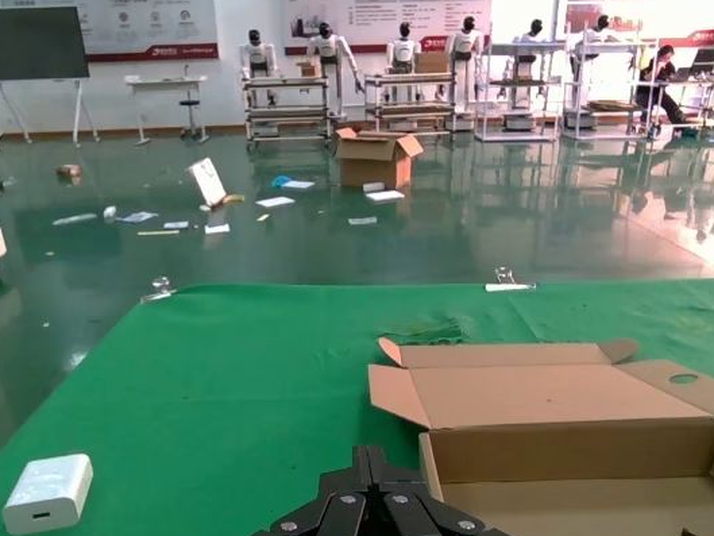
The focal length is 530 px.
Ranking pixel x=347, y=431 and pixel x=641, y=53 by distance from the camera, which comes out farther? Pixel x=641, y=53.
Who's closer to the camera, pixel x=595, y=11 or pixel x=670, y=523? Pixel x=670, y=523.
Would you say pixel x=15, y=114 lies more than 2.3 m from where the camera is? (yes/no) Yes.
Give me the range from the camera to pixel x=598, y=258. Approx. 2.73 m.
